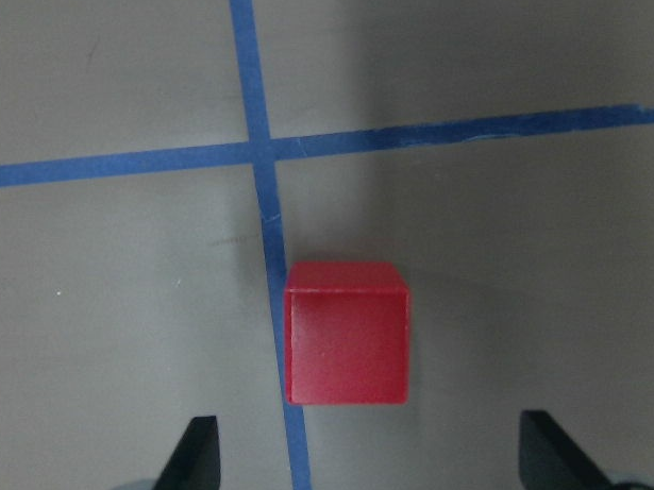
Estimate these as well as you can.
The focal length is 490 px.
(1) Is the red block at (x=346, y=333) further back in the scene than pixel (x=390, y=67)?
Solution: no
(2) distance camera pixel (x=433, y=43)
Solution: The depth is 20.9 centimeters.
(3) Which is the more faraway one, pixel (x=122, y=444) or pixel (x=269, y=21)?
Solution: Pixel (x=122, y=444).
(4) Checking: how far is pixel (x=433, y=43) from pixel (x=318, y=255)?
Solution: Approximately 10.5 centimeters.
